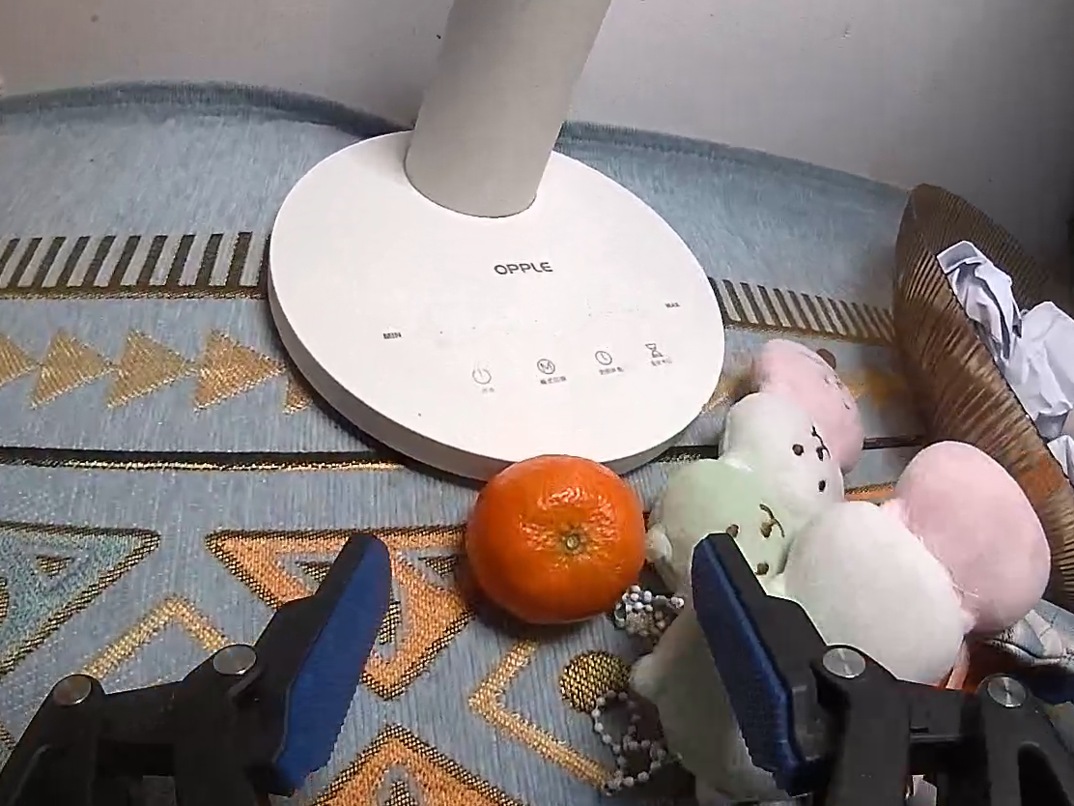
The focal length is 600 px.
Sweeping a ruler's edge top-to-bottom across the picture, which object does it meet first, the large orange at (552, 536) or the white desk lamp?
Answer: the white desk lamp
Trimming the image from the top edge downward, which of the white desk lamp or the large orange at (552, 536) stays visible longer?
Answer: the large orange
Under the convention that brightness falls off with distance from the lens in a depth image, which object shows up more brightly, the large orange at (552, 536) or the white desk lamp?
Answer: the large orange
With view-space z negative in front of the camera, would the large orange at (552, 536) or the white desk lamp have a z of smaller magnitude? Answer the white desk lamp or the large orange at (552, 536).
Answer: the large orange
